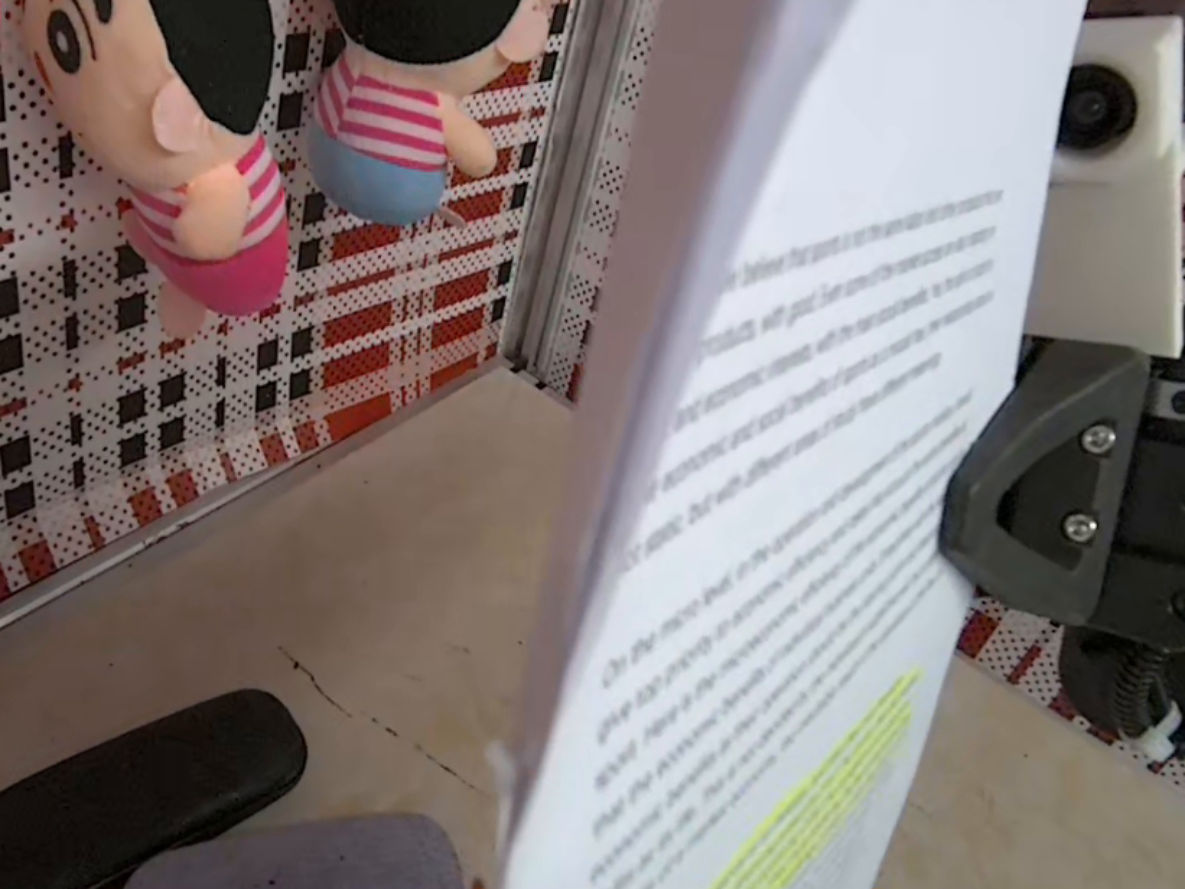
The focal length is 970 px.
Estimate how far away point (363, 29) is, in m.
0.517
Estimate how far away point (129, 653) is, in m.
0.574
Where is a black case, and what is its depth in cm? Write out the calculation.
Location: (195, 771)
Edge pixels: (107, 740), (160, 850)
Apparent size = sqrt((160 - 107)^2 + (850 - 740)^2) = 122 px
Actual size: about 5.8 cm
Depth = focal length * actual size / apparent size = 970 * 5.8 / 122 = 46.1 cm
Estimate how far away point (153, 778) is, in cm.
47.9
